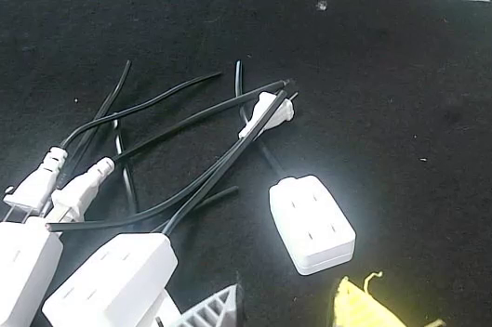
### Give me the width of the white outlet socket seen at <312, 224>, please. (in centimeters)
~3.3cm

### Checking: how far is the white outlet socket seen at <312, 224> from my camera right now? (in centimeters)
~20.5cm

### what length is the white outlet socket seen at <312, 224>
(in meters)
~0.053m

